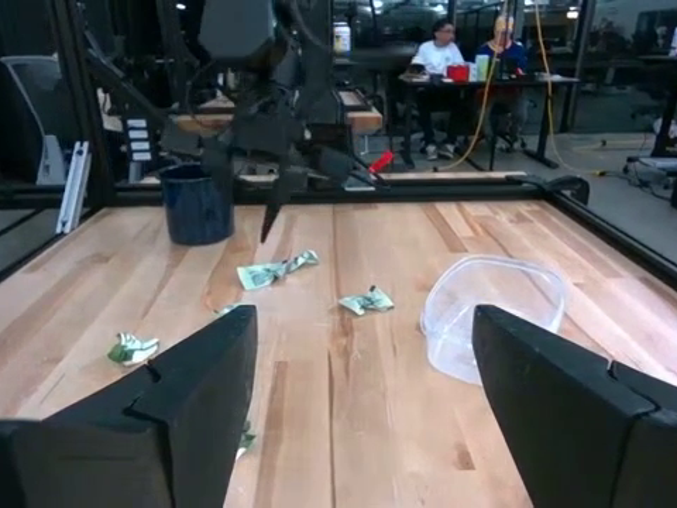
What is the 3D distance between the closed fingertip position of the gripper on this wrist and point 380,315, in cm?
33.5

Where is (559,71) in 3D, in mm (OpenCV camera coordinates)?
(1869, -1548, 3885)

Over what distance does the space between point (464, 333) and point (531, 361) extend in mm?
331

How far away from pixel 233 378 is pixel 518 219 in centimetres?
66.1

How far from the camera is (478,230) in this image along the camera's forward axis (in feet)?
2.094

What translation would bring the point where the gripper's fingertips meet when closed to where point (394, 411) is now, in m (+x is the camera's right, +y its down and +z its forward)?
(0.030, 0.093, 0.216)

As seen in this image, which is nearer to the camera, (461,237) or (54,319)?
(54,319)

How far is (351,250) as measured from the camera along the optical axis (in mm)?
581

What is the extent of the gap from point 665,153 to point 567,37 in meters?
1.221

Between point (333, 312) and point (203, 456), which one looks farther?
point (333, 312)

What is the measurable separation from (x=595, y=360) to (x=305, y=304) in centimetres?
39.3

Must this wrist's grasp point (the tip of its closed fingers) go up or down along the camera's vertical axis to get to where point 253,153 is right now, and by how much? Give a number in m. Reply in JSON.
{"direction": "up", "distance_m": 0.111}

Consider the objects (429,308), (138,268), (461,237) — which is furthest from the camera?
(461,237)

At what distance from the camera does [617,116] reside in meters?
4.194

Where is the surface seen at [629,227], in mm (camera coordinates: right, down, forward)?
(1793, -161, 2832)

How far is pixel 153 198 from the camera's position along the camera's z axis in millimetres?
747

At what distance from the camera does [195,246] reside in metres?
0.598

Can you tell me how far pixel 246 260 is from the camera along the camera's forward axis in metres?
0.557

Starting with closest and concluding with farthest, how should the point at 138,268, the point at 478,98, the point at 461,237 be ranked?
the point at 138,268 → the point at 461,237 → the point at 478,98

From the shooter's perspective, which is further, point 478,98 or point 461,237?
point 478,98

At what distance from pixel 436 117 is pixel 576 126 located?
54.97 inches

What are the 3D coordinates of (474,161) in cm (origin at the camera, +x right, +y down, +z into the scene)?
(111.7, -76.0, 378.6)

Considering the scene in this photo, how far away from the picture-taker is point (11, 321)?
0.431m

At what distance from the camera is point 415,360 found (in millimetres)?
378

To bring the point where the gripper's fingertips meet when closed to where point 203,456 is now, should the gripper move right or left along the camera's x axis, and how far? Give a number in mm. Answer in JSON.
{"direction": "left", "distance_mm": 30}

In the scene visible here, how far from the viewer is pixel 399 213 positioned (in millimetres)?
699

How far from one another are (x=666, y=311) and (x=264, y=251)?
437 millimetres
